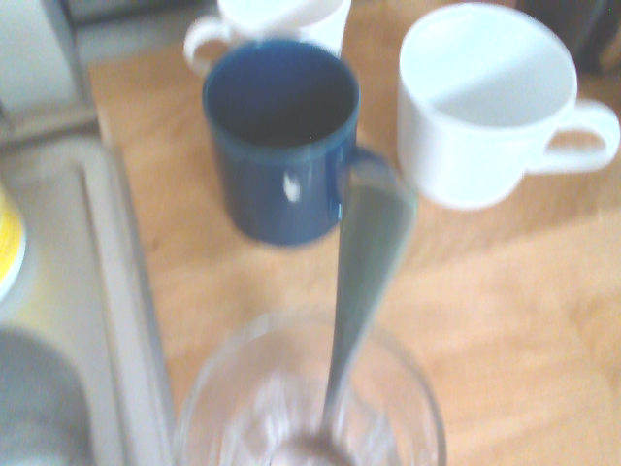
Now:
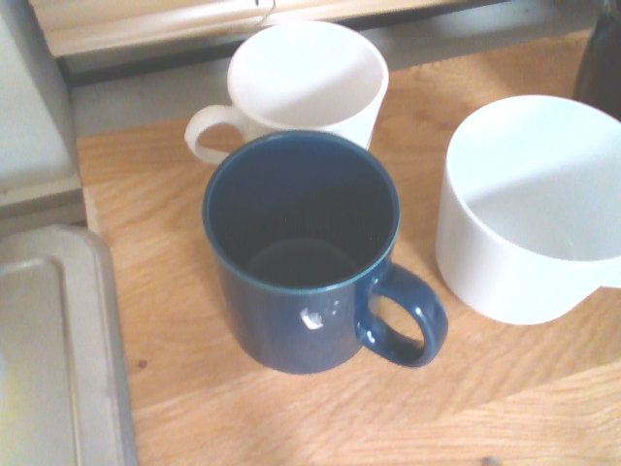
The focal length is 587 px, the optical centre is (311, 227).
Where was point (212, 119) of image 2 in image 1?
[205, 34]
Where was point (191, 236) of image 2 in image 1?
[191, 146]
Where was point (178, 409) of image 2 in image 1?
[186, 278]
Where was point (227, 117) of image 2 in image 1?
[218, 33]
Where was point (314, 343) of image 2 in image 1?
[295, 214]
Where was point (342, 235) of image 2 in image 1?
[318, 138]
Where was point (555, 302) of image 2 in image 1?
[491, 184]
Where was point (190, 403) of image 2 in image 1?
[196, 274]
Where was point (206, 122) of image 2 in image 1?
[200, 37]
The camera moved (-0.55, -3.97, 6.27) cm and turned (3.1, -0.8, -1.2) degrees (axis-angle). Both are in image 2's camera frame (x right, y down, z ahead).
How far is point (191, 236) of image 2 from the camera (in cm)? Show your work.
Same point in image 1: (191, 146)
Lens distortion: small
Corrected for the turn = (191, 146) rotated by (-3.1, 0.8, 1.2) degrees = (202, 176)
Shift in y = 176 - 236 = -60 px
Pixels from centre = 176 - 227 = -51 px
Depth = (focal length * move down - pixels from centre * move ahead) / shift = (587 * (-3.97) - (-51) * 6.27) / (-60) = (-2330.39 - (-319.77)) / (-60) = -2010.62 / (-60) = 33.5 cm
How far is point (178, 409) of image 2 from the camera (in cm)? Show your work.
Same point in image 1: (186, 278)
Lens distortion: small
Corrected for the turn = (186, 278) rotated by (-3.1, 0.8, 1.2) degrees = (192, 307)
Shift in y = 307 - 409 = -102 px
Pixels from centre = 307 - 227 = 80 px
Depth = (focal length * move down - pixels from centre * move ahead) / shift = (587 * (-3.97) - 80 * 6.27) / (-102) = (-2330.39 - 501.6) / (-102) = -2831.99 / (-102) = 27.8 cm
